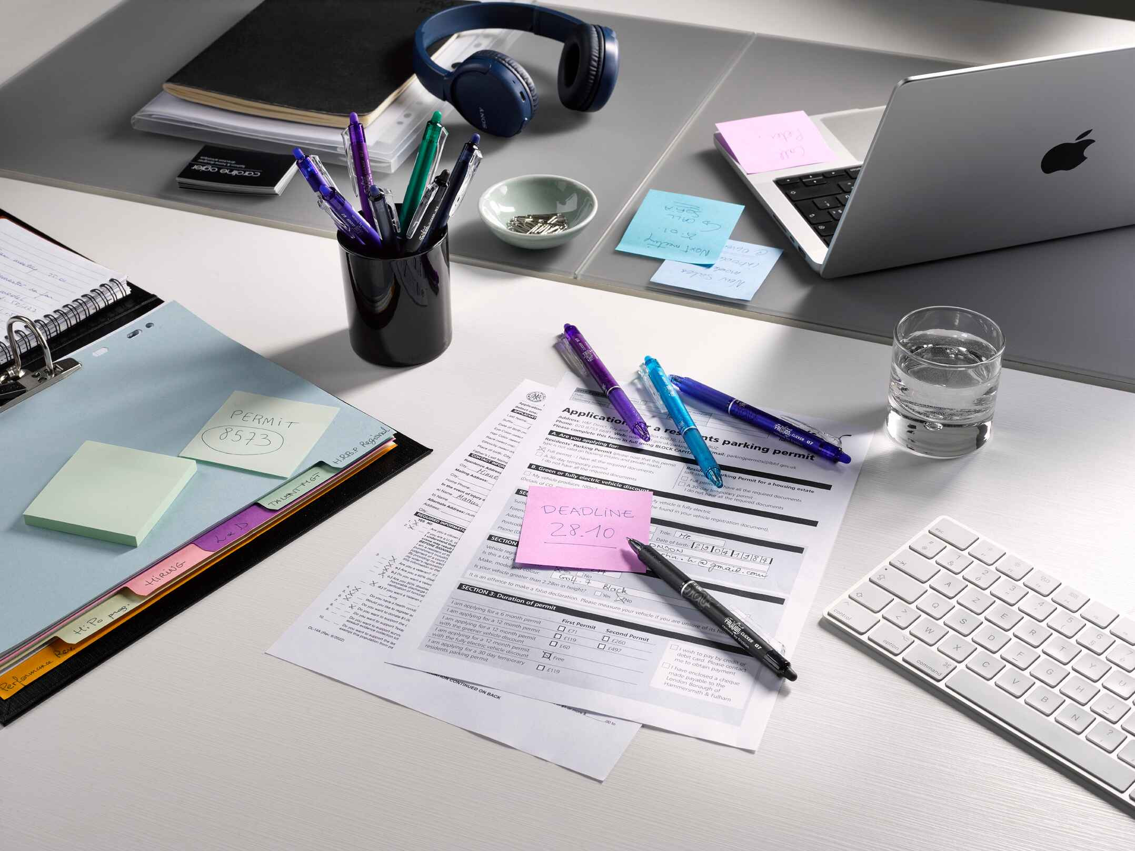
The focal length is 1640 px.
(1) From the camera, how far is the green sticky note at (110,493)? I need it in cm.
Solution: 93 centimetres.
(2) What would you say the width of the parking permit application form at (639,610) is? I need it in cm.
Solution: 21 centimetres.
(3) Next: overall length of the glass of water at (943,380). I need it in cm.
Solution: 9 centimetres.
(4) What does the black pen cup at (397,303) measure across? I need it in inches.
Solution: 3 inches.
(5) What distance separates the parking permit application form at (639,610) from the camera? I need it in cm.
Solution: 89 centimetres.
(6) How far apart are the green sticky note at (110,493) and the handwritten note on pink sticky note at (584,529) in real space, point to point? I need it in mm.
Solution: 269 millimetres.
